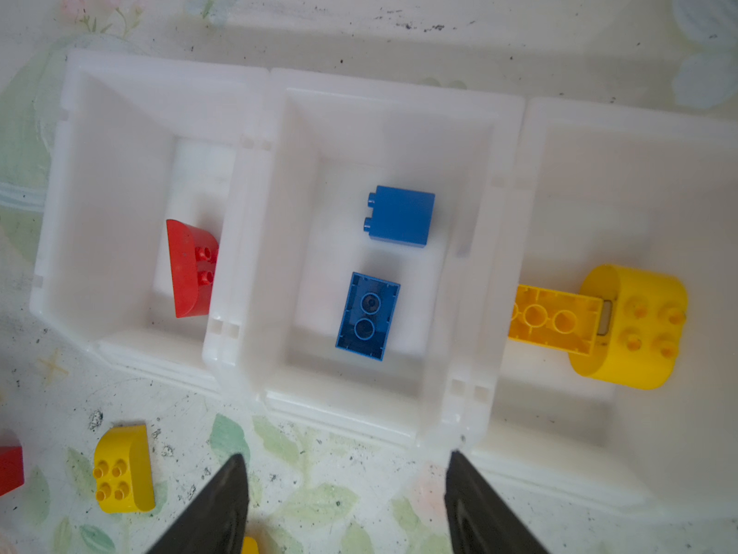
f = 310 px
The depth at the point at (165, 513) is 23.2 cm.
The depth of the rounded yellow brick at (630, 326) is 17.2 cm.
The camera is separated from the flat yellow brick at (549, 319) by 19.1 cm.
Along the camera's viewing axis, the oblong blue brick at (367, 316) is 20.3 cm out.
The distance from the point at (324, 247) to the point at (9, 321) is 29.2 cm.
Depth comparison of the point at (9, 321) and the square blue brick at (401, 216): the farther is the point at (9, 321).
In the real scene, the oblong blue brick at (367, 316) and the square blue brick at (401, 216) are separated by 6.5 cm, point to point.
Along the camera's viewing axis, the point at (526, 405) is 21.1 cm out.
